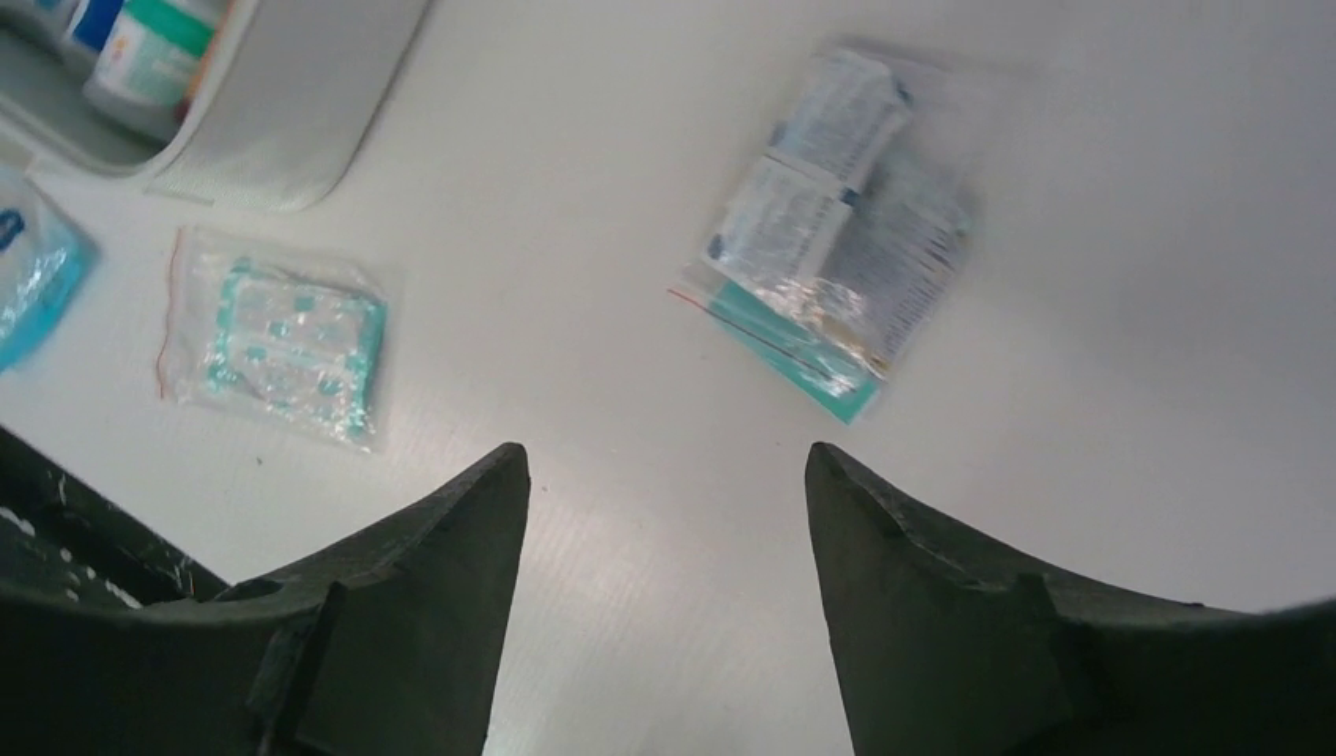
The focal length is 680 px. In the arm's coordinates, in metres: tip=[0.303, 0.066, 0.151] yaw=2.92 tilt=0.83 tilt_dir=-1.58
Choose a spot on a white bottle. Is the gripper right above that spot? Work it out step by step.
White bottle: pixel (164, 30)
Going straight down, the gripper lands at: (744, 391)
Error right in the image ≈ -0.235 m
Error up in the image ≈ 0.150 m
Image right, in the arm's axes = (cos(yaw), sin(yaw)) = (cos(2.92), sin(2.92)) = (-0.976, 0.220)
Image up, in the arm's axes = (-sin(yaw), cos(yaw)) = (-0.220, -0.976)
Move = error right × image right + error up × image up = -0.235 × (-0.976, 0.220) + 0.150 × (-0.220, -0.976) = (0.196, -0.198) m
Target = tip + move = (0.303, 0.066) + (0.196, -0.198) = (0.499, -0.132) m
Distance to move = √(0.196² + (-0.198)²) = 0.279 m
Lined up (within 0.02 m)? 0.279 ≥ 0.02, so no
